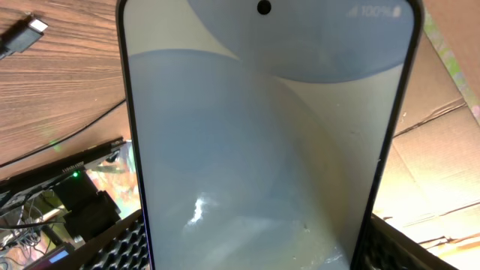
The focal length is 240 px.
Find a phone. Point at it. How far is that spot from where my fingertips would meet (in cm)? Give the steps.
Where the fingertips would meet: at (238, 221), depth ≈ 9.5 cm
Phone: at (265, 79), depth ≈ 6.1 cm
Ahead = object depth − fingertip depth = 6.1 − 9.5 = -3.4 cm
Right of the fingertips ≈ 0.7 cm
Down from the fingertips ≈ -4.8 cm
Distance = √(ahead² + right² + down²) = √((-3.4)² + 0.7² + (-4.8)²) = 5.9 cm
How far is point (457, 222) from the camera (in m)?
0.787
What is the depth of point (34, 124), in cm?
27.7
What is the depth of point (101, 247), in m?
0.062
